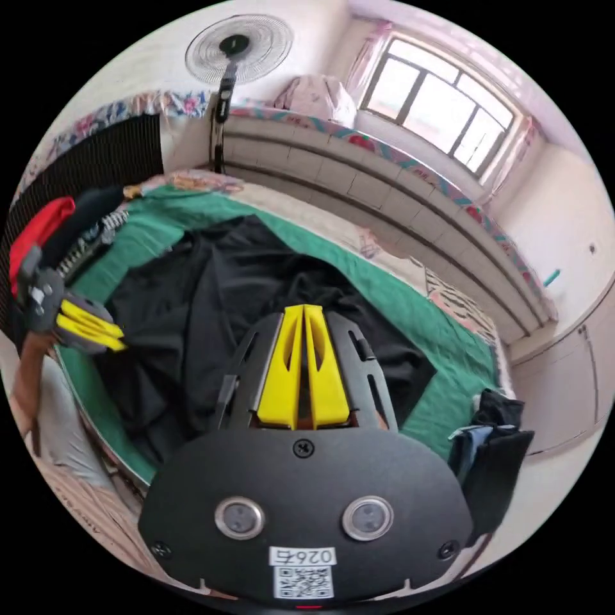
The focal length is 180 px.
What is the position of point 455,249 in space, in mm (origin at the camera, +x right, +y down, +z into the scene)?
(1279, -557, 1163)

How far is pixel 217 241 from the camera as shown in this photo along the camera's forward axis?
1.757 ft

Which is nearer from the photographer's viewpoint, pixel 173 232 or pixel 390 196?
pixel 173 232

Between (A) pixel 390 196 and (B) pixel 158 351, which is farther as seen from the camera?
(A) pixel 390 196

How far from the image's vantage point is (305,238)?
64.8 cm

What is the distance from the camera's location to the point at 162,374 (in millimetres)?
314

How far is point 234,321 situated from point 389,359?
42.1 cm

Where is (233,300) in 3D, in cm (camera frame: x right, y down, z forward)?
(-19.3, -3.8, 45.0)

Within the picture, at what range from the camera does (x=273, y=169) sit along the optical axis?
1.205m

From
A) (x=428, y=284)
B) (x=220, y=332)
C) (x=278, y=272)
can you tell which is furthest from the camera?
(x=428, y=284)

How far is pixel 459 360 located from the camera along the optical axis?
53.5cm

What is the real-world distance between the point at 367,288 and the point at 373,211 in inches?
40.94

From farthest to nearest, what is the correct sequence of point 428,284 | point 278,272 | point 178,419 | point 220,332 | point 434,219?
point 434,219
point 428,284
point 278,272
point 220,332
point 178,419

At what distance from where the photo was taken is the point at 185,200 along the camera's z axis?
0.624m

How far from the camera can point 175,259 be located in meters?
0.466

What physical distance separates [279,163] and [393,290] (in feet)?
4.516

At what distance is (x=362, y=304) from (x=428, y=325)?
28.8 cm

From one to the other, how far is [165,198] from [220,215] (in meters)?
0.390

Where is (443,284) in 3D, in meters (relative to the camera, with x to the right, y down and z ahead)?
(0.734, -0.162, 0.784)

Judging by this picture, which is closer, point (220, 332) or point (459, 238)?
point (220, 332)

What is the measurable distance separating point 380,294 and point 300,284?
283 millimetres

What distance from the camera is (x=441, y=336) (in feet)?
1.853

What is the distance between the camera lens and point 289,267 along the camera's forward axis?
54.2 centimetres
